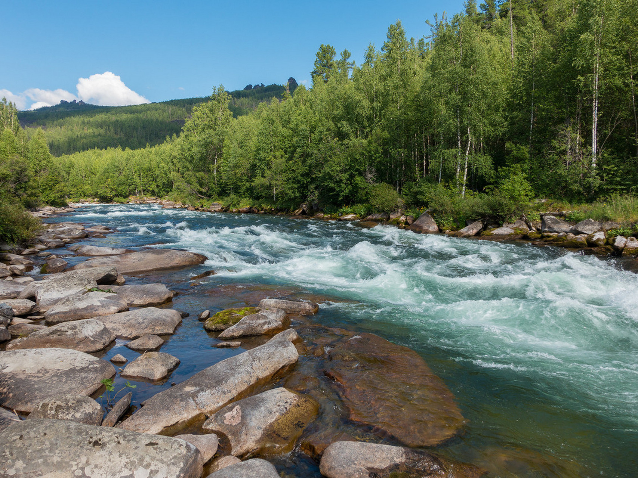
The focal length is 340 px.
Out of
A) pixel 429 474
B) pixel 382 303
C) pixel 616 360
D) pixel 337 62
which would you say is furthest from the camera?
pixel 337 62

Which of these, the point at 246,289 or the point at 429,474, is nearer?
the point at 429,474

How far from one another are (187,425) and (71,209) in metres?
64.2

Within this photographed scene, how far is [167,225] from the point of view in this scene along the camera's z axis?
3111 centimetres

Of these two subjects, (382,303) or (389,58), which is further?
(389,58)

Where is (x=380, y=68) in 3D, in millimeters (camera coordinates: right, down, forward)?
(7211, -19905, 39656)

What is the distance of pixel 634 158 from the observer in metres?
22.6

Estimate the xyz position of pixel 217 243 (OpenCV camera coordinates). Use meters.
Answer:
(-6.44, 0.30, 21.50)

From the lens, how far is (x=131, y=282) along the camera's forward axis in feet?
43.3

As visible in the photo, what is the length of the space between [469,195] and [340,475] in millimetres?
28447

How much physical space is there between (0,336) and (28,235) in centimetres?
1416

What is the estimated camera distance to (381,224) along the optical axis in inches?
1224

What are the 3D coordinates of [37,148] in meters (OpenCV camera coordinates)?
(-52.66, -17.01, 63.38)

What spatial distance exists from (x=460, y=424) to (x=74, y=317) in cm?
981

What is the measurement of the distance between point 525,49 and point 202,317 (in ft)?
112

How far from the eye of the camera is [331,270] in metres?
15.5

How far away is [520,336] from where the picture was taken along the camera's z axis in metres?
8.73

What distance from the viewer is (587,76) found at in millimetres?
23875

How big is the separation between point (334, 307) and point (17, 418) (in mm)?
7610

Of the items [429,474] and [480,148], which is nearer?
[429,474]

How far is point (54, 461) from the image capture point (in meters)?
3.66

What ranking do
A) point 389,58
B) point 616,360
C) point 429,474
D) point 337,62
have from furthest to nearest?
point 337,62, point 389,58, point 616,360, point 429,474

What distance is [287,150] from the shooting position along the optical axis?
48.6 m
